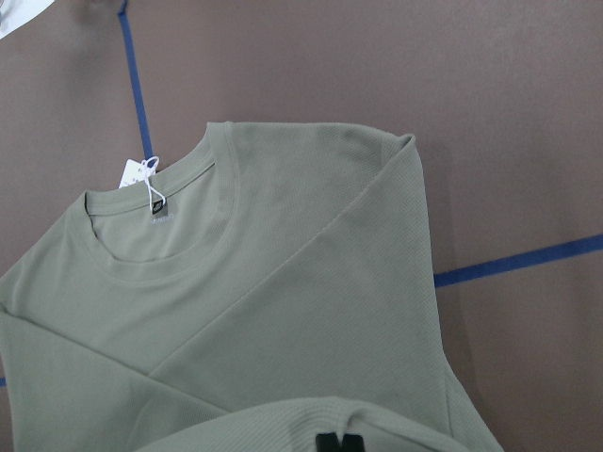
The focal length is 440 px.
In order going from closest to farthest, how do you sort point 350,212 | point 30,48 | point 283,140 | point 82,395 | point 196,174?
point 350,212, point 283,140, point 196,174, point 82,395, point 30,48

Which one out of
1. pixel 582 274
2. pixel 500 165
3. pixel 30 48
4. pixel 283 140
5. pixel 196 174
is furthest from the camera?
pixel 30 48

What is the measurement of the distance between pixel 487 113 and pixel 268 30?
0.206 meters

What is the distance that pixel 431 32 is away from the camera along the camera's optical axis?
342 mm

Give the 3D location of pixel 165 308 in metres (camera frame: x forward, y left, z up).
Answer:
(0.408, 0.129, -0.079)

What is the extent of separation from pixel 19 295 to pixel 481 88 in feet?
1.662

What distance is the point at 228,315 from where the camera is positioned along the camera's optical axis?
1.257 feet

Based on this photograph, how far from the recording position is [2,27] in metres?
0.532

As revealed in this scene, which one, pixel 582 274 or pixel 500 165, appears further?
pixel 500 165

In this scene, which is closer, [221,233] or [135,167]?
[221,233]

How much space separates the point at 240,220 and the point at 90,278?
0.595ft

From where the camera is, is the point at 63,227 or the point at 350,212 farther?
the point at 63,227

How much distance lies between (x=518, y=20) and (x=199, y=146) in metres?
0.282

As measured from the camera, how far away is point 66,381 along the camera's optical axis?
446mm

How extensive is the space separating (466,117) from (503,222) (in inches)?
3.29

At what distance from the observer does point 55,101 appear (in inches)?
19.17

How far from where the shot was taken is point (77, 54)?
48.0cm

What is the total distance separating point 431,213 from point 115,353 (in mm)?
325

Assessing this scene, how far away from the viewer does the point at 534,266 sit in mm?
303

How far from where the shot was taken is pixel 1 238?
502mm

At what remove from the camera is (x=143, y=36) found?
1.468 ft

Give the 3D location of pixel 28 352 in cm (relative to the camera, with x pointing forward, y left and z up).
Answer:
(47.0, 29.6, -13.9)

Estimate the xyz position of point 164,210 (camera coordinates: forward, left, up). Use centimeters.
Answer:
(41.8, 13.3, 1.4)
